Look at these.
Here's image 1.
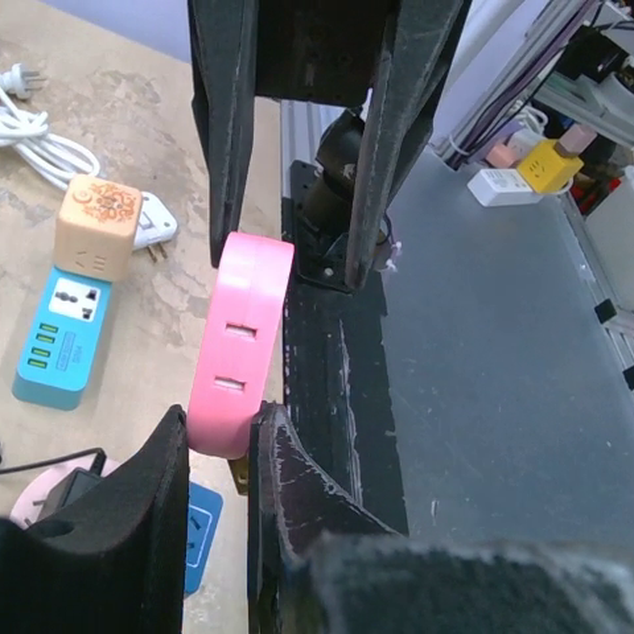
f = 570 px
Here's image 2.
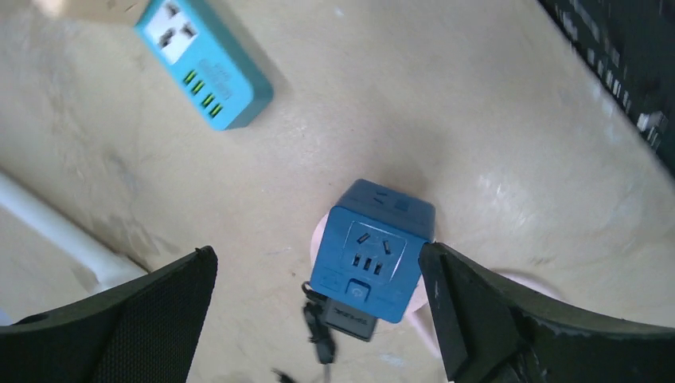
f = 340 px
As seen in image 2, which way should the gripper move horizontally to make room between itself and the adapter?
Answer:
Right
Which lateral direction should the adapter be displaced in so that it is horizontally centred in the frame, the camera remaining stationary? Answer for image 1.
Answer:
Right
